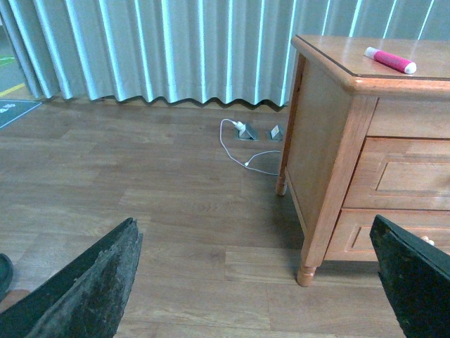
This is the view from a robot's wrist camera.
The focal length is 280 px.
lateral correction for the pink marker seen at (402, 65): Right
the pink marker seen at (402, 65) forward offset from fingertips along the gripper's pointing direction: 36 centimetres
